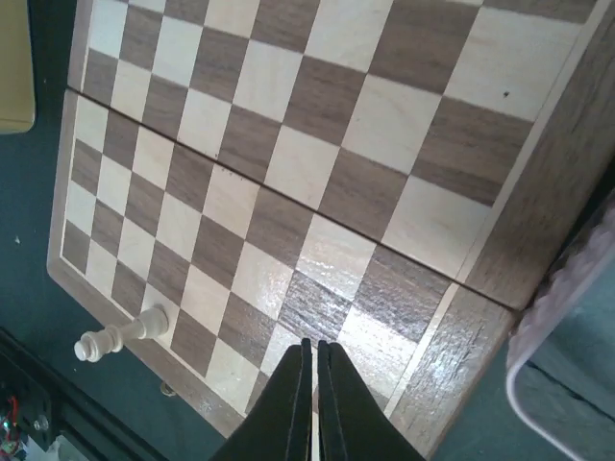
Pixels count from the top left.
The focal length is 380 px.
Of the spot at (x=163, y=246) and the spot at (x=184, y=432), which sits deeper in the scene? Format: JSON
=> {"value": "spot at (x=184, y=432)"}
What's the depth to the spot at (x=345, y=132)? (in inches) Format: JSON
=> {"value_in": 5.9}
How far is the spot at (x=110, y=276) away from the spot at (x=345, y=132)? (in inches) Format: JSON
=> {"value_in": 7.4}
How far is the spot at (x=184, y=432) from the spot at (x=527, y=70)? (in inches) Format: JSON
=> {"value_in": 11.4}
